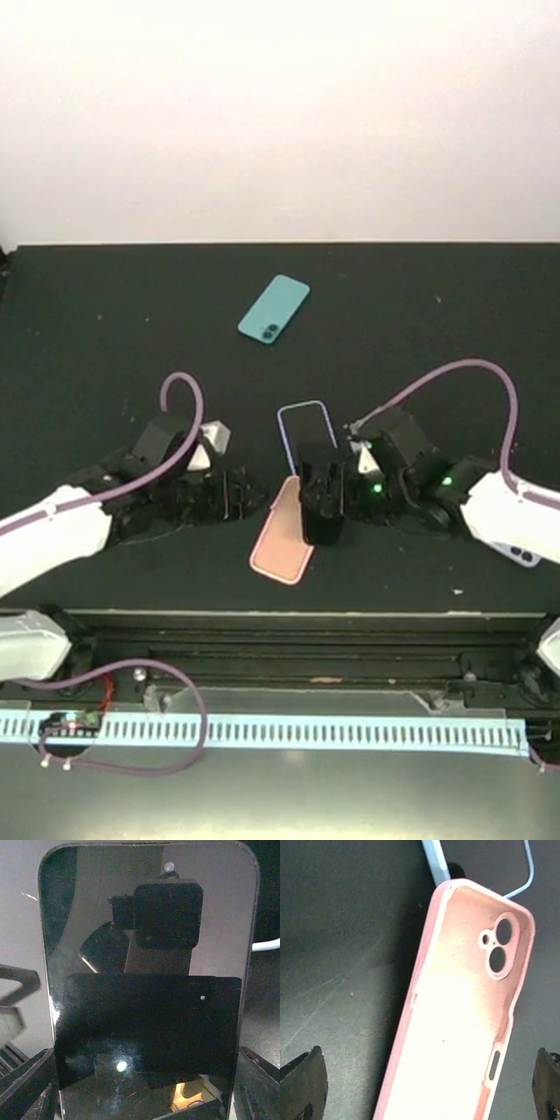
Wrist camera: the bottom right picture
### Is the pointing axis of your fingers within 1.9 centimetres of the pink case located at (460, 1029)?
no

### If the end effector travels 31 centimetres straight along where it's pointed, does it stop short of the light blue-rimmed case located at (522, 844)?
no

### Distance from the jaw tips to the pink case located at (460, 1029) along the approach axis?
~7.6 centimetres

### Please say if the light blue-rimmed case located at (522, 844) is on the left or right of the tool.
right

